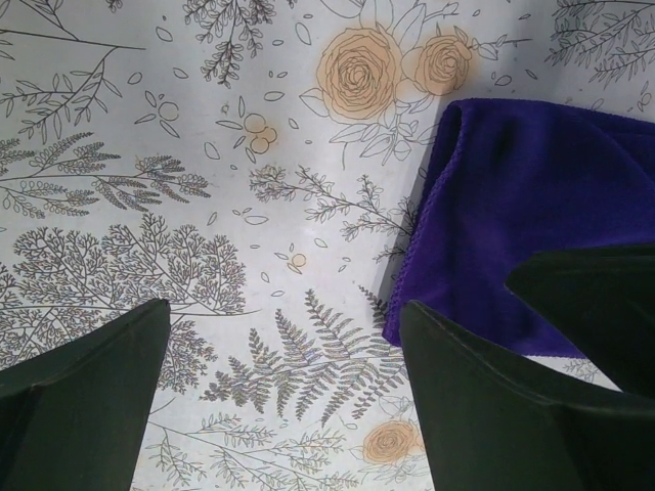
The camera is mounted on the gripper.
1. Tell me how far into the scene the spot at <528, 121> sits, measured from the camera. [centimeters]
22.1 centimetres
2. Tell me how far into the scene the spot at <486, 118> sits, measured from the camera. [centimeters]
21.5 centimetres
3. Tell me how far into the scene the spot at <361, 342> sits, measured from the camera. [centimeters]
26.1 centimetres
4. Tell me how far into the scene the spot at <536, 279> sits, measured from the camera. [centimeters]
17.8 centimetres
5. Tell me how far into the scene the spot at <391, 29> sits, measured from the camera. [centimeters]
19.4 centimetres
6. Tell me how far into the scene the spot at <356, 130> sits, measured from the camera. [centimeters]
20.8 centimetres
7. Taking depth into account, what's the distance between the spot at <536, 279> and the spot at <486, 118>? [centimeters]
8.3 centimetres
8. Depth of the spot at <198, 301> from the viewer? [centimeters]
21.9 centimetres
